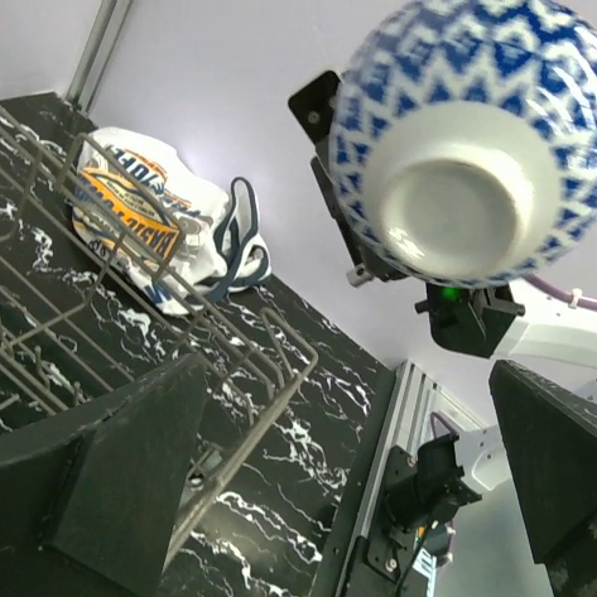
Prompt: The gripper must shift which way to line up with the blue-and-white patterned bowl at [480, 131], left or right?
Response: right

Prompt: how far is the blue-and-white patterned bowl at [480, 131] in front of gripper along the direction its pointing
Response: 59 millimetres

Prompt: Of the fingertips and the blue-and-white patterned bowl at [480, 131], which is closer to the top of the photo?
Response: the blue-and-white patterned bowl at [480, 131]

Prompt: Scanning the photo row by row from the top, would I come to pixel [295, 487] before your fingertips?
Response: no

